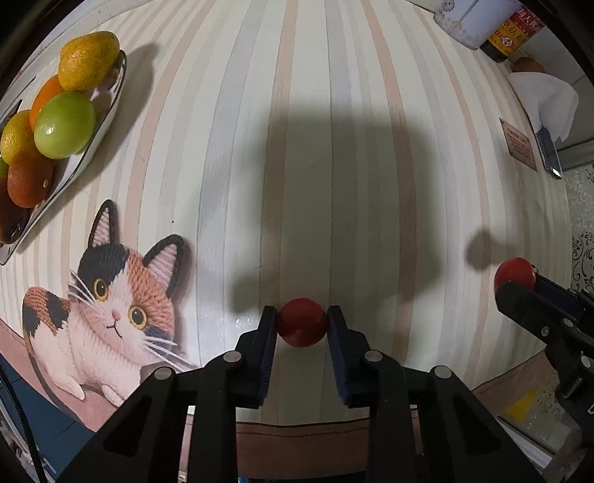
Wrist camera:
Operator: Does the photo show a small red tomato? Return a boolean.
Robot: true
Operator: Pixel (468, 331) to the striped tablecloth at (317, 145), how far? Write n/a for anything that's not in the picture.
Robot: 179 millimeters
